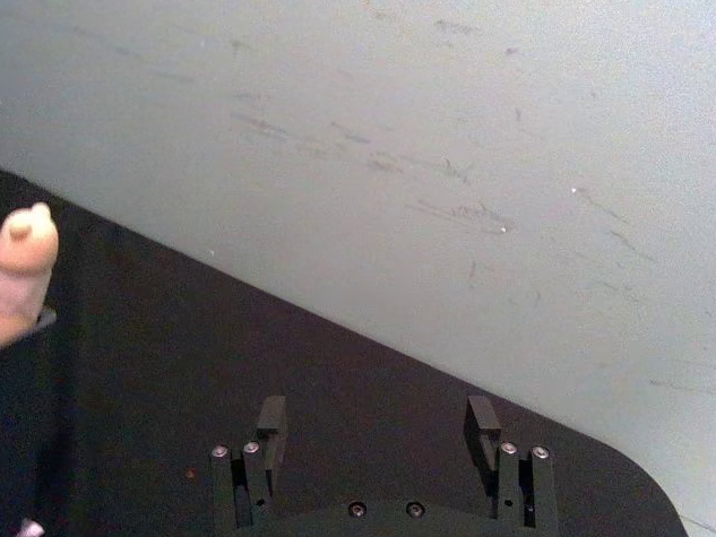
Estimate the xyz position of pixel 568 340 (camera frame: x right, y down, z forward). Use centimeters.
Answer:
(18.8, 6.5, 39.8)

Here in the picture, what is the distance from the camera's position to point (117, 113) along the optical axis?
447 millimetres

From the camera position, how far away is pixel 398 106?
1.215ft

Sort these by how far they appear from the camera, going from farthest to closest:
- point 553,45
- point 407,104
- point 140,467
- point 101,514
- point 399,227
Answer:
1. point 399,227
2. point 407,104
3. point 553,45
4. point 140,467
5. point 101,514

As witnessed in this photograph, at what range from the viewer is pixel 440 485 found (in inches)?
12.45

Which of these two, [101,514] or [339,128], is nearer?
[101,514]

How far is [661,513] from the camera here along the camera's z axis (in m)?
0.356

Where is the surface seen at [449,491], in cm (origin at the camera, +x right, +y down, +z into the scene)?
(6.5, 15.8, 31.4)

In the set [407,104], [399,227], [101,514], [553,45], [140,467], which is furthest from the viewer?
[399,227]

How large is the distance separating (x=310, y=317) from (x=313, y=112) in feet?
0.631

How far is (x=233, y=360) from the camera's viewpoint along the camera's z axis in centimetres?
35.6

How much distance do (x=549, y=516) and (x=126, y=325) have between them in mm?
335

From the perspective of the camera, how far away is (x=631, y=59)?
1.030 feet

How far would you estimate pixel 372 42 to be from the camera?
359mm

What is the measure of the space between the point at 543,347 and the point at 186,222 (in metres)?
0.376

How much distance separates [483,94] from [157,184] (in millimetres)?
332

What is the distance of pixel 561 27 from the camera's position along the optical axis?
0.319m

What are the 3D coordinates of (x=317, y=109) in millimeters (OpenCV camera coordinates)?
(-36, -140, 390)

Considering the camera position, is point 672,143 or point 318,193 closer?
point 672,143

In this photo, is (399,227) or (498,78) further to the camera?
(399,227)

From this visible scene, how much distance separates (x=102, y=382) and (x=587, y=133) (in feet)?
1.295

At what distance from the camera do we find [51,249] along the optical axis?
145 mm

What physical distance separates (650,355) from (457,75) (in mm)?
288
